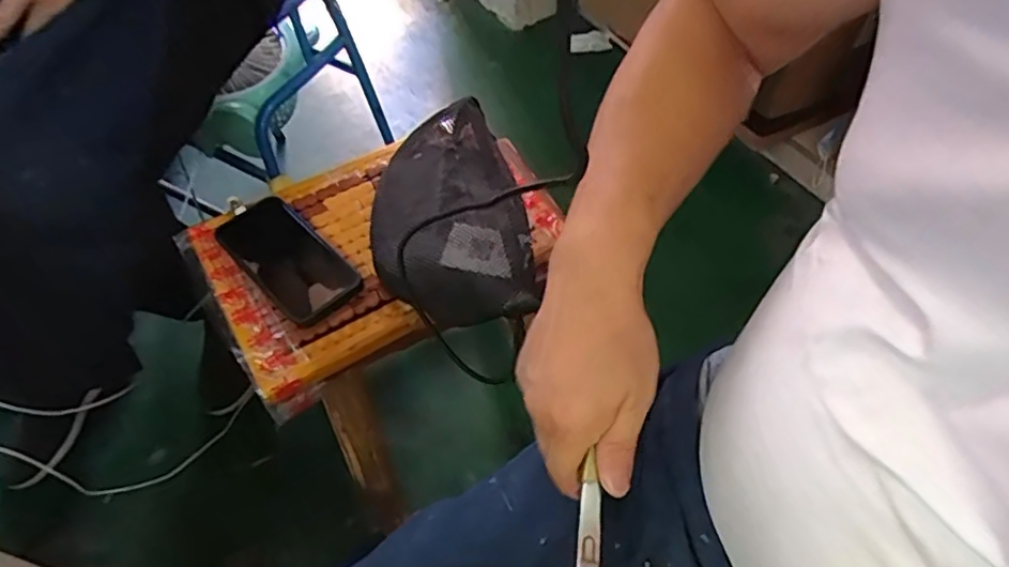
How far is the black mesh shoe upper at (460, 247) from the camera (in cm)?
66.0
